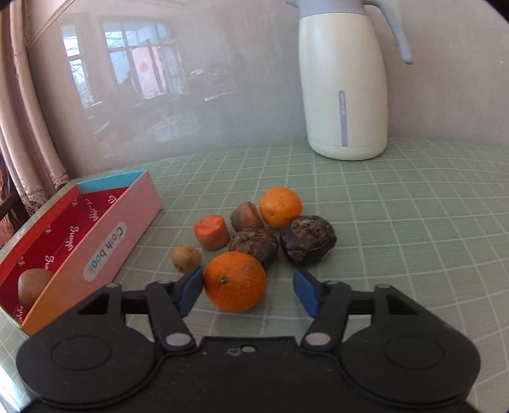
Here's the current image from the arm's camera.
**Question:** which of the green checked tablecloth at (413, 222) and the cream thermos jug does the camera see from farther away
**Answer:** the cream thermos jug

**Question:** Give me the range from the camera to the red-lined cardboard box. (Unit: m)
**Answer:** 0.203m

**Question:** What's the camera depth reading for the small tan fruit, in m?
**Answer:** 0.188m

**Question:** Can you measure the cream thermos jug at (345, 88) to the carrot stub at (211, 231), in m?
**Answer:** 0.238m

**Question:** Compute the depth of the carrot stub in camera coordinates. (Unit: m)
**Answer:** 0.214m

